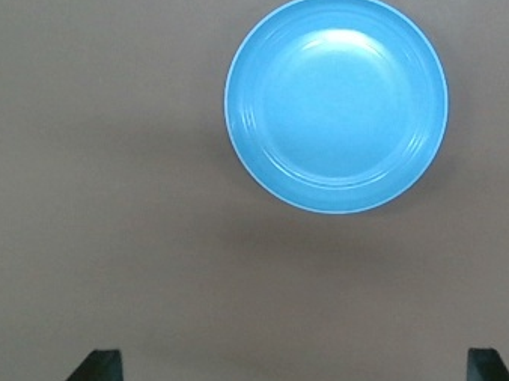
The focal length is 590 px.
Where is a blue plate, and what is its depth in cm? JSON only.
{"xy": [336, 106], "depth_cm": 53.4}
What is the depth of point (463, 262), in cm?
57.0
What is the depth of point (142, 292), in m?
0.575
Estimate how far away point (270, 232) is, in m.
0.564
